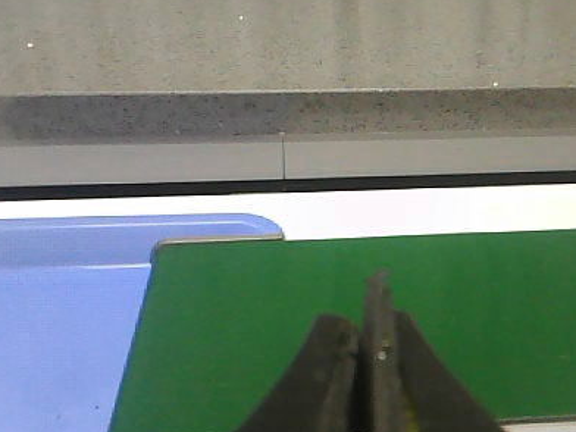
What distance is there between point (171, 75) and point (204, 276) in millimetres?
242

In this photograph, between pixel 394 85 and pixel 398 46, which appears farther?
pixel 398 46

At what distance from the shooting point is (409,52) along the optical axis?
0.626 metres

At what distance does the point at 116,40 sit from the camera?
0.678 meters

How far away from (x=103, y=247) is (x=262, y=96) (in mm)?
166

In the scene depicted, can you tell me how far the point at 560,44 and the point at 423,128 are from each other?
6.21 inches

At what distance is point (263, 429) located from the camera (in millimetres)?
83

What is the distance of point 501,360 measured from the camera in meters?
0.349

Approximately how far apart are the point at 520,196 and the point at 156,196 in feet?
1.017

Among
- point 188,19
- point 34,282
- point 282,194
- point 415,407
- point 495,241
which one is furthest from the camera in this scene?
point 188,19

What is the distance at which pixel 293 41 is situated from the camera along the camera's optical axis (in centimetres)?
66.3

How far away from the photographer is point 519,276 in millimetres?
404

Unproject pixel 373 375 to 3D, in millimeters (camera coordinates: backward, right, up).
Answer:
(-97, 12, -22)

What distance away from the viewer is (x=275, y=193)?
623 millimetres

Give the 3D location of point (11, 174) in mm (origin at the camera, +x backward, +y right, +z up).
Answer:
(-620, -225, 35)

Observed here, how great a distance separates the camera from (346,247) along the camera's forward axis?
1.434ft

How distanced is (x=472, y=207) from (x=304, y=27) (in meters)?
0.247

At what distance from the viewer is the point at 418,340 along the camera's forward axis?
102 mm

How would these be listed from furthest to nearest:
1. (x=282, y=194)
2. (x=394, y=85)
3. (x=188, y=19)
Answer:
(x=188, y=19) → (x=282, y=194) → (x=394, y=85)

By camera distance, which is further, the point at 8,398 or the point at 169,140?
the point at 169,140

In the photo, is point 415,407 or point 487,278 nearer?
point 415,407

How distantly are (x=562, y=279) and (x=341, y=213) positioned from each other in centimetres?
22.3

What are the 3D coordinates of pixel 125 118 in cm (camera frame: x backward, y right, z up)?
(-58.7, -12.8, 7.8)
